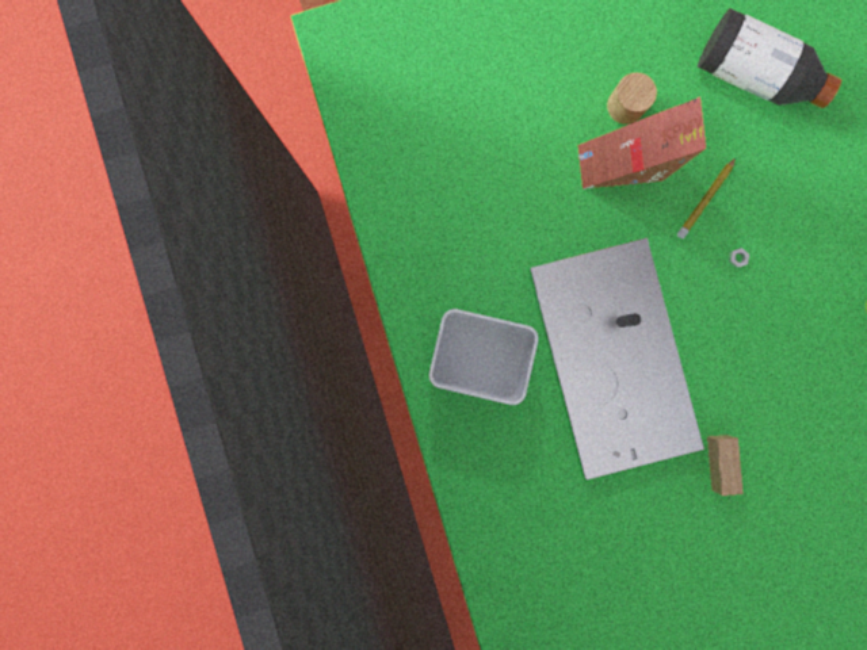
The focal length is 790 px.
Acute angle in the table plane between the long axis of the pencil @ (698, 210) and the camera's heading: 37°
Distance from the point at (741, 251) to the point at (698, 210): 6 centimeters
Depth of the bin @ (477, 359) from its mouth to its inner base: 7 centimeters
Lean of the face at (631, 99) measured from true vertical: 90°
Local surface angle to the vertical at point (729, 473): 90°
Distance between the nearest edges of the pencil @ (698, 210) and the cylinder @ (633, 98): 9 centimeters
